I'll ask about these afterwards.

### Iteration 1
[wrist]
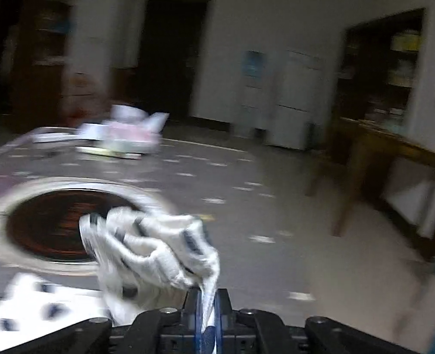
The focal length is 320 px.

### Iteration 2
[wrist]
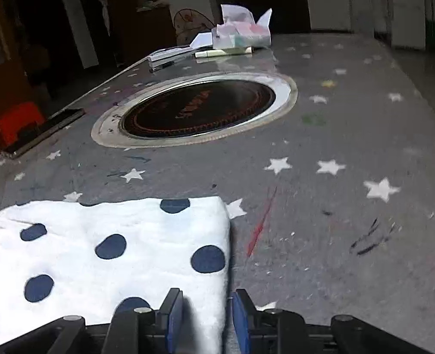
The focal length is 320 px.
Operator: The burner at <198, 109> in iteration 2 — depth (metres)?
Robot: 0.46
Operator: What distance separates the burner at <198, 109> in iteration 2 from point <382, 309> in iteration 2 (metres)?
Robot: 0.37

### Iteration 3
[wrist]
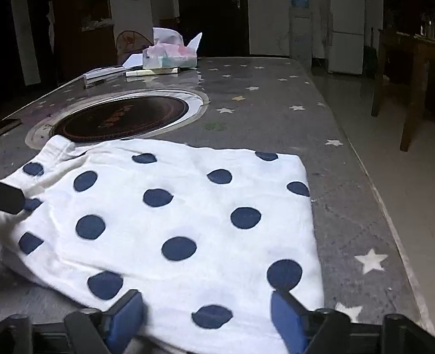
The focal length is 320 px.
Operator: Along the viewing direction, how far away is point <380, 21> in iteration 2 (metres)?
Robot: 3.68
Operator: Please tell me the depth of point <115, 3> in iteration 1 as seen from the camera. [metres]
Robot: 3.59
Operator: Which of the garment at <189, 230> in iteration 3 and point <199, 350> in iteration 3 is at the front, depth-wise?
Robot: point <199, 350> in iteration 3
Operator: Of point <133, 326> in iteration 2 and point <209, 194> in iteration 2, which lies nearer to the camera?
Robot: point <133, 326> in iteration 2
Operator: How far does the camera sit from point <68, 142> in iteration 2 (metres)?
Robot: 0.45
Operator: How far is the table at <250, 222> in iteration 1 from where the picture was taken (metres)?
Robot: 0.54
